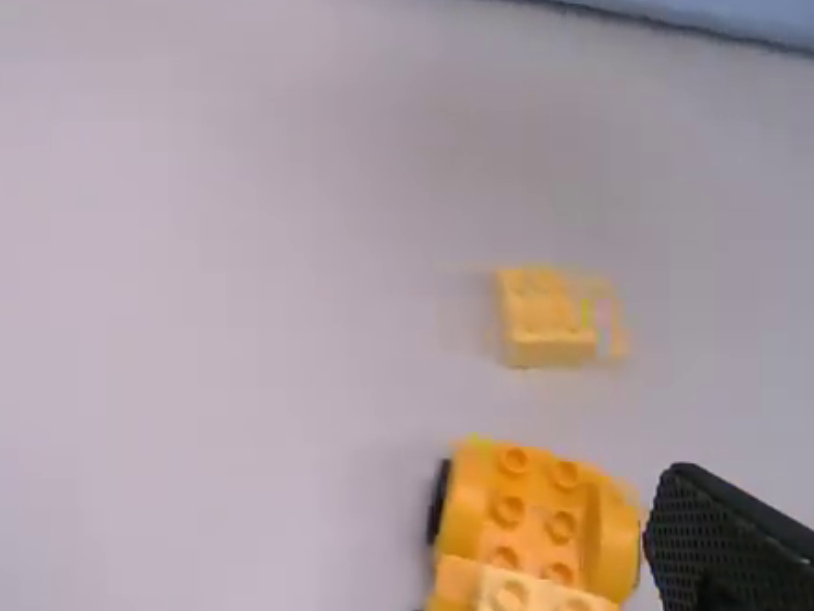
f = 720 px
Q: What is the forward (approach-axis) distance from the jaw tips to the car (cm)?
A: 9.2 cm
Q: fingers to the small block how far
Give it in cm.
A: 19.9 cm
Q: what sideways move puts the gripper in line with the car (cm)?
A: right 6.2 cm
